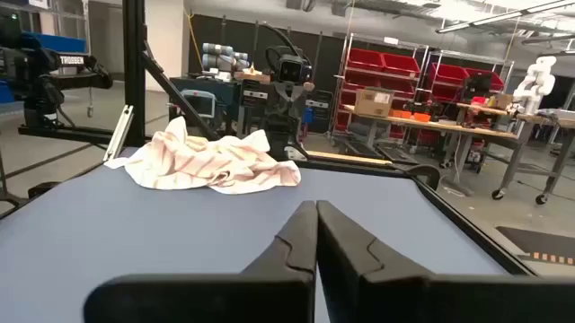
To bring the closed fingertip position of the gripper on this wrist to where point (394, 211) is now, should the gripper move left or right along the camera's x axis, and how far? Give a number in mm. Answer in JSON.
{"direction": "right", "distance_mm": 198}

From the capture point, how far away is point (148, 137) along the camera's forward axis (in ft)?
2.483

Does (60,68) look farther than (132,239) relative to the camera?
Yes

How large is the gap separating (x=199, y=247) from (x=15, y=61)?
623mm

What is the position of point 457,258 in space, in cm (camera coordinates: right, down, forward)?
(26.0, 14.8, 44.4)

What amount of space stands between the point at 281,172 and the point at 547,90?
3.487 meters

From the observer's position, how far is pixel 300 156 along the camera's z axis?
0.765 metres

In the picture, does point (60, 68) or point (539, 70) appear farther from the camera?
point (539, 70)

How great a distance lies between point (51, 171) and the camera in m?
2.305

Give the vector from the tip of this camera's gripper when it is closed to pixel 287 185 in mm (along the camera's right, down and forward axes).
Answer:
(-14, 30, 518)

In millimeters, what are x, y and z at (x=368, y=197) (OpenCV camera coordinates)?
(169, 74, 615)

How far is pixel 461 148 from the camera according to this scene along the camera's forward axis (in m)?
3.345

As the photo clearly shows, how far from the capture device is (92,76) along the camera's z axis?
0.798 m

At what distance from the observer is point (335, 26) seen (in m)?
4.428

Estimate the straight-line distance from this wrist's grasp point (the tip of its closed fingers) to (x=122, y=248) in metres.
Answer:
0.351

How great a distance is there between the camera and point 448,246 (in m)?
0.475

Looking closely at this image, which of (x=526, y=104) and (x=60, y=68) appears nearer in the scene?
(x=60, y=68)

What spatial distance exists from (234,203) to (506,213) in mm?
3141

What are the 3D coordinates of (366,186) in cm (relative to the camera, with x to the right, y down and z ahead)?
(18.0, 5.5, 67.7)

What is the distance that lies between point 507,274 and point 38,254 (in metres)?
0.618

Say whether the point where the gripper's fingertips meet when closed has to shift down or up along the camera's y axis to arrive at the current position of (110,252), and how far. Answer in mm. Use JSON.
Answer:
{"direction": "down", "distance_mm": 93}

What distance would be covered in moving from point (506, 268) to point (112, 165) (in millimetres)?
724

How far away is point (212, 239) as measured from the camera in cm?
41.5

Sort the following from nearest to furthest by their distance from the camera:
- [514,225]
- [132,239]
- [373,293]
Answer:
[373,293]
[132,239]
[514,225]

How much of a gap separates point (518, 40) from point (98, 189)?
5.926 metres

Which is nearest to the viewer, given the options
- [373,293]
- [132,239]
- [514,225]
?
[373,293]

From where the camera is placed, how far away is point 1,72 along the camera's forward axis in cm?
62.5
